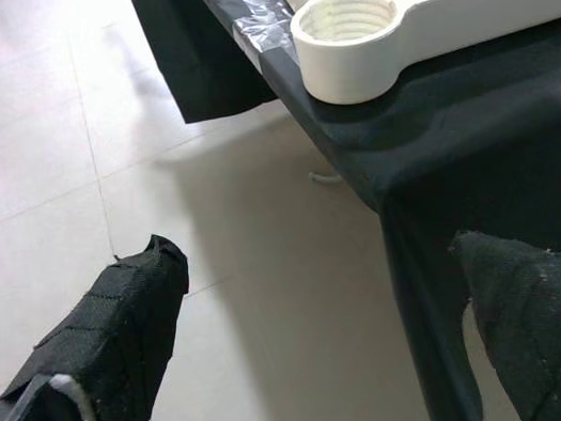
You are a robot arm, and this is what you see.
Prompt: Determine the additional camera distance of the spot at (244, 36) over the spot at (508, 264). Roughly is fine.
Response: ~26 cm

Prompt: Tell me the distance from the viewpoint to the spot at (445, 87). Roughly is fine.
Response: ~26 cm

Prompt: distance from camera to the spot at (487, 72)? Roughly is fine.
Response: ~26 cm

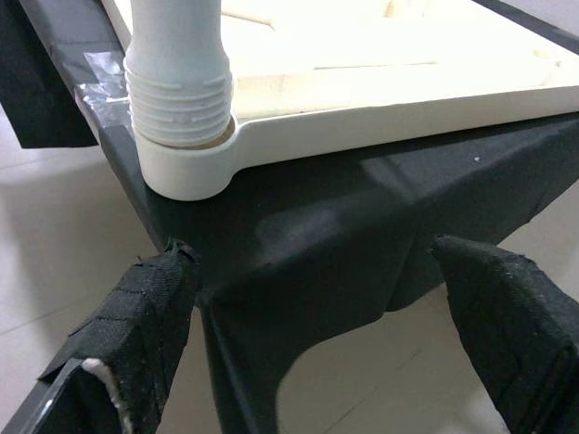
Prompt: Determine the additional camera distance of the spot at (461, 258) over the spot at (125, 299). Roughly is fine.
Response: ~2 cm

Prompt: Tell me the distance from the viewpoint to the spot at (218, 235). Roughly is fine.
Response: ~20 cm

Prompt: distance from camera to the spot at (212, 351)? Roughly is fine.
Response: ~20 cm

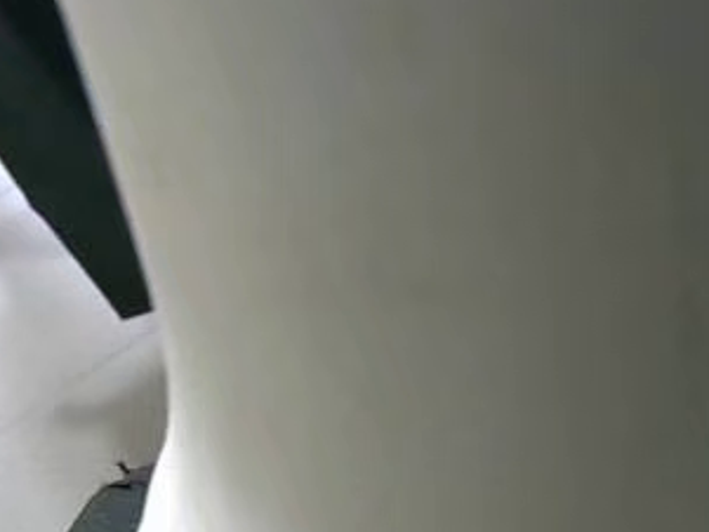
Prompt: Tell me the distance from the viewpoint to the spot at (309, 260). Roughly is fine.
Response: ~5 cm

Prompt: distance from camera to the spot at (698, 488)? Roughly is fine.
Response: ~5 cm

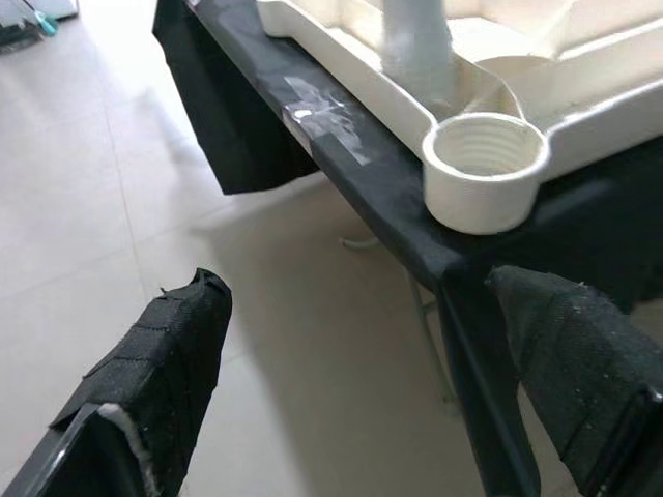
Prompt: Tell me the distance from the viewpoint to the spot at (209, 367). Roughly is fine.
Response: ~9 cm

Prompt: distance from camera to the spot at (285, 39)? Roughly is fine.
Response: ~45 cm

